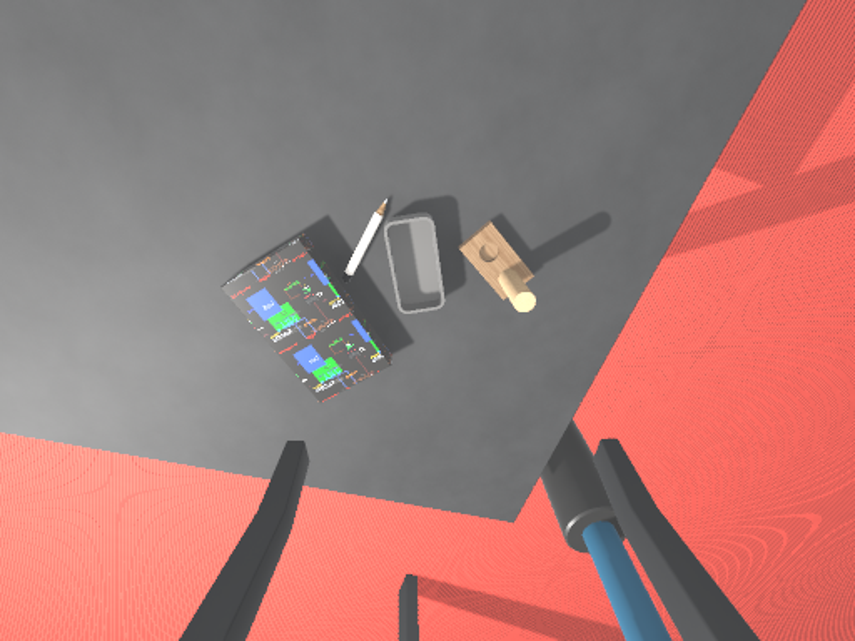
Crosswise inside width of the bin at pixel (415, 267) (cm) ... 3.9
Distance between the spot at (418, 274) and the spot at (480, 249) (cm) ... 6.3
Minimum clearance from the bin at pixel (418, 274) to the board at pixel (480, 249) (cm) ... 2.0
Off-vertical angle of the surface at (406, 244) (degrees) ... 90
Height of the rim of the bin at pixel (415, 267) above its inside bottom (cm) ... 1.7
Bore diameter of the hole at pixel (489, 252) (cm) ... 1.9
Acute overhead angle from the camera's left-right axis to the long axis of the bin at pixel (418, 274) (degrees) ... 82
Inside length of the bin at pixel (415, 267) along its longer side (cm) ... 8.3
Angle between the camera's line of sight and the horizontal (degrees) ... 64
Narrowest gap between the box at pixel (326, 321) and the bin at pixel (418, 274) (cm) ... 3.8
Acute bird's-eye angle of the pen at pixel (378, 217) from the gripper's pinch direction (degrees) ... 60
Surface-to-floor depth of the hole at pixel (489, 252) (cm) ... 0.5
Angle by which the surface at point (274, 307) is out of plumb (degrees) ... 90
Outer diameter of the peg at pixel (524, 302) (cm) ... 1.9
